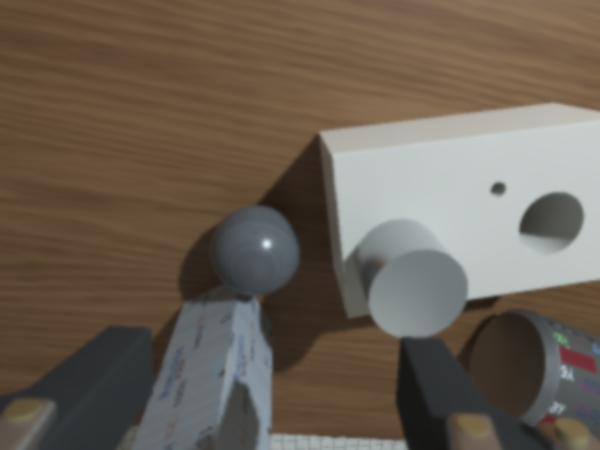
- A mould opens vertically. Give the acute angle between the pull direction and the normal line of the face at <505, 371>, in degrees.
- 90 deg
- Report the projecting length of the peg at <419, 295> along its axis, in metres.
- 0.030 metres
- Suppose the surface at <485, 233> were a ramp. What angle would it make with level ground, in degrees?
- 0 deg
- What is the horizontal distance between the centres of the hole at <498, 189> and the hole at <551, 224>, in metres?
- 0.031 metres
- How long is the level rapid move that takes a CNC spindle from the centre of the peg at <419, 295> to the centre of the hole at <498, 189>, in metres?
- 0.050 metres
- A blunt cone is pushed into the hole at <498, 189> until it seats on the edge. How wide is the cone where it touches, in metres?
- 0.007 metres
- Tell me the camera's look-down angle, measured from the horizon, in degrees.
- 68 deg
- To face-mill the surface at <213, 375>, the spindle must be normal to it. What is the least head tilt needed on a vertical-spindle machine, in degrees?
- 90 deg
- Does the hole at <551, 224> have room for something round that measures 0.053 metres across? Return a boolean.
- False
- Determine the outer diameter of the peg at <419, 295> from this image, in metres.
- 0.037 metres
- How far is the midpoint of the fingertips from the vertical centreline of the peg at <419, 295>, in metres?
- 0.053 metres
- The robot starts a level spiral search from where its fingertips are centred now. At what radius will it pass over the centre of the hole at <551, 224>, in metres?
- 0.118 metres
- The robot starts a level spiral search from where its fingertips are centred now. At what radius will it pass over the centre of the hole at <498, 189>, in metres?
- 0.093 metres
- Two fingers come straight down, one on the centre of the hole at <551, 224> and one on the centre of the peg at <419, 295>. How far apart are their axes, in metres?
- 0.069 metres
